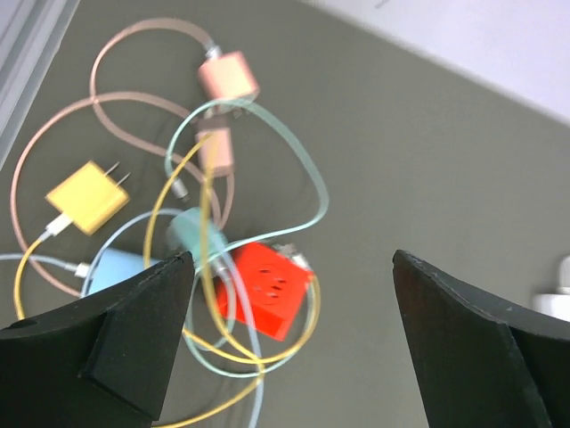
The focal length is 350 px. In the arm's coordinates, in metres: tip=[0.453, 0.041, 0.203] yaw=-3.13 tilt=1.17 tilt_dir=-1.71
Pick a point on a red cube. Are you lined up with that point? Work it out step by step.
Red cube: pixel (263, 290)
Where the gripper would land if it went straight down: (241, 281)
Offset right in the image ≈ 0.018 m
Offset up in the image ≈ -0.006 m
Image right, in the arm's axes = (cos(yaw), sin(yaw)) = (cos(-3.13), sin(-3.13)) = (-1.000, -0.012)
Image up, in the arm's axes = (-sin(yaw), cos(yaw)) = (0.012, -1.000)
Move = offset right × image right + offset up × image up = 0.018 × (-1.000, -0.012) + (-0.006) × (0.012, -1.000) = (-0.018, 0.006) m
Goal = tip + move = (0.453, 0.041) + (-0.018, 0.006) = (0.435, 0.047) m
Distance to move = √((-0.018)² + 0.006²) = 0.019 m
Lined up (within 0.02 m)? 0.019 < 0.02, so yes
